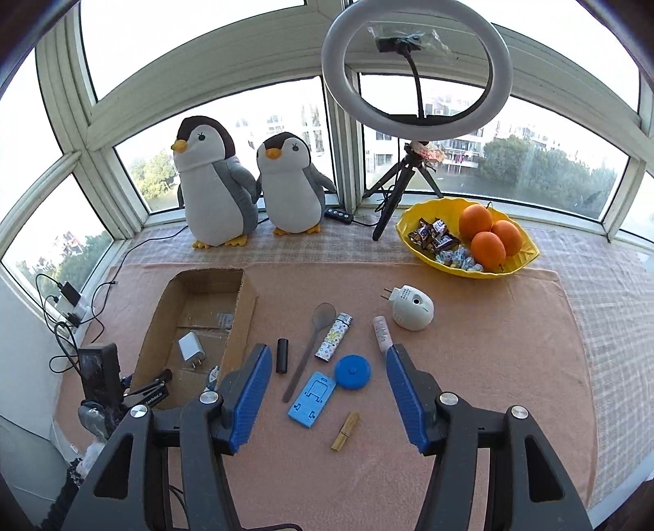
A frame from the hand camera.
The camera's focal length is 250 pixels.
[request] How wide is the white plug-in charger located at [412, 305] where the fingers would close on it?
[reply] 2.3 in
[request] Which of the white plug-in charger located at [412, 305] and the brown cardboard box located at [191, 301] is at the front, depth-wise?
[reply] the white plug-in charger
